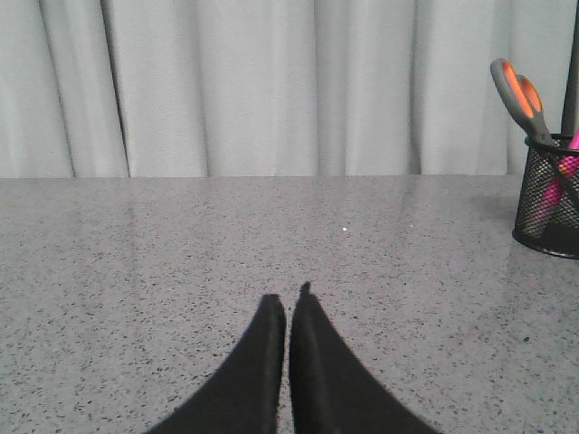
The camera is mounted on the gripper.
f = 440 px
camera-to-bin at <548, 194> distance: 40 cm
distance the spot at pixel <179, 319> to the bin at <548, 194>: 33 cm
depth reading for the spot at pixel <179, 319>: 30 cm
